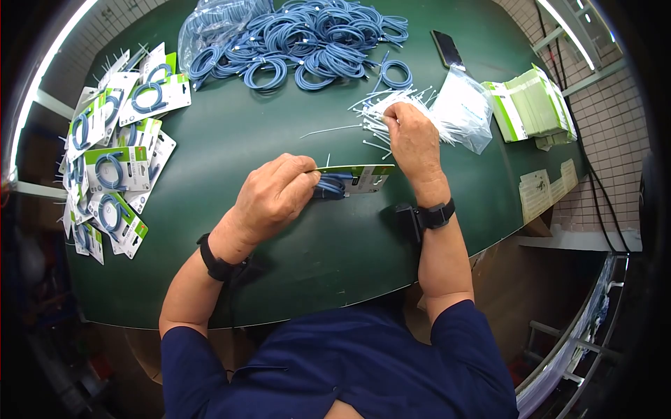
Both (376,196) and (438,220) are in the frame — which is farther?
(376,196)

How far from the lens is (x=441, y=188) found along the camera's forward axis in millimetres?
290

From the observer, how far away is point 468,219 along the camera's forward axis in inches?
15.34

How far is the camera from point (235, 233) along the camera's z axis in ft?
0.839

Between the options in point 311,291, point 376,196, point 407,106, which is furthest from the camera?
point 376,196

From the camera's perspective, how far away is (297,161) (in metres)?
0.233

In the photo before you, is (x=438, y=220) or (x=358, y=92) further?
(x=358, y=92)

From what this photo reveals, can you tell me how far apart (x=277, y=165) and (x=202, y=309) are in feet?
0.867

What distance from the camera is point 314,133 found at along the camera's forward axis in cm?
37.3

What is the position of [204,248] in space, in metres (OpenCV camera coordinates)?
(-0.176, 0.059, 0.264)

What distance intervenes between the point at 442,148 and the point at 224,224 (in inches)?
16.84

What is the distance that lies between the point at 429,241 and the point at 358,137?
0.734ft

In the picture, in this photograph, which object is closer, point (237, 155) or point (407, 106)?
point (407, 106)

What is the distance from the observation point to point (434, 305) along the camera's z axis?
32.1 centimetres

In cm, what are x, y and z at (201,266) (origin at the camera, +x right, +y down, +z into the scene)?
(-17.9, 8.4, 25.5)

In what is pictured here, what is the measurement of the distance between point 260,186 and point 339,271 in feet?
0.702

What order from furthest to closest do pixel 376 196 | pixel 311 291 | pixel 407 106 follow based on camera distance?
1. pixel 376 196
2. pixel 311 291
3. pixel 407 106

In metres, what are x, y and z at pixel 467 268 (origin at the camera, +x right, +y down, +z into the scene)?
(0.236, 0.105, 0.300)

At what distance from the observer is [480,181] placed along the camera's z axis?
0.396m

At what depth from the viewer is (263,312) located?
13.62 inches

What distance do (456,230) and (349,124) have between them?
269 millimetres

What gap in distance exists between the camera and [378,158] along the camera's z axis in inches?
15.07

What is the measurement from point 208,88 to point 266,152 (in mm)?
229
